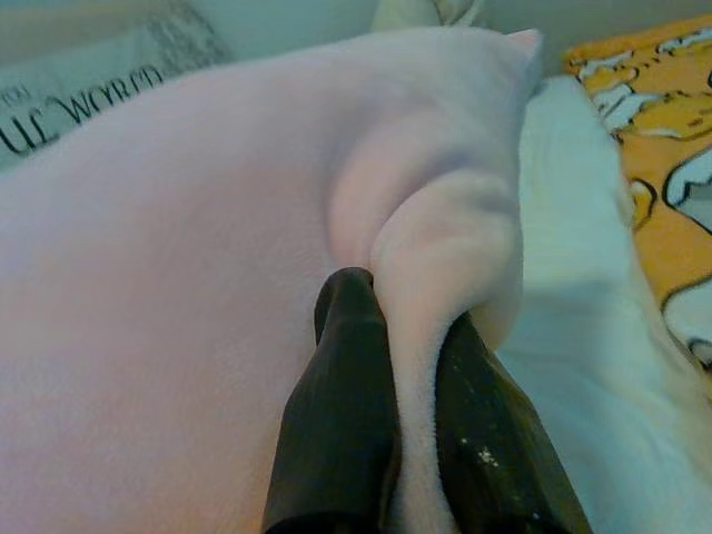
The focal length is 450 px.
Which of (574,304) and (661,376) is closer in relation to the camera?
(661,376)

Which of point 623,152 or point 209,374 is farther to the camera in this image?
point 623,152

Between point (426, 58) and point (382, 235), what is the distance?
0.307ft

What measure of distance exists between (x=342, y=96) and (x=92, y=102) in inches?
36.43

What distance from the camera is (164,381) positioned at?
0.083 metres

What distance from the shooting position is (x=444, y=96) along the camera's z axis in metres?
0.145

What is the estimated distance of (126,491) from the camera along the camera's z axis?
0.226ft

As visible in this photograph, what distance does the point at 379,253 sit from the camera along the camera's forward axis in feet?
0.310

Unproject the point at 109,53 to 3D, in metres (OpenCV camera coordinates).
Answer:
(-0.500, -0.430, 0.923)

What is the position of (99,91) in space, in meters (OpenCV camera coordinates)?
(-0.500, -0.339, 0.886)

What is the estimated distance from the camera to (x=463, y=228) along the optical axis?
0.302 ft

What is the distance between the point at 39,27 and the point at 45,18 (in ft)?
0.087

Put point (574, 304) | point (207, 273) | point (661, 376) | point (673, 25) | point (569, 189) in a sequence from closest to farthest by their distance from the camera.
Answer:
point (207, 273)
point (661, 376)
point (574, 304)
point (569, 189)
point (673, 25)

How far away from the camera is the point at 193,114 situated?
0.416ft

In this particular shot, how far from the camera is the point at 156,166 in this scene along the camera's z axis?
116 millimetres

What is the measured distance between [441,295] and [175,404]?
0.165ft

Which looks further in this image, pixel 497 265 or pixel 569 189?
pixel 569 189

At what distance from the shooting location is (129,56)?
0.961 meters

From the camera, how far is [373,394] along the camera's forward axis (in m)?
0.059

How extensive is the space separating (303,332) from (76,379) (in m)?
0.042

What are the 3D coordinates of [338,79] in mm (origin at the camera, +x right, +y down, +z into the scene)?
(-5, -57, 140)

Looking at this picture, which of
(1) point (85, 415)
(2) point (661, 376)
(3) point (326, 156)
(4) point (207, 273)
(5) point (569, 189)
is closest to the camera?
(1) point (85, 415)
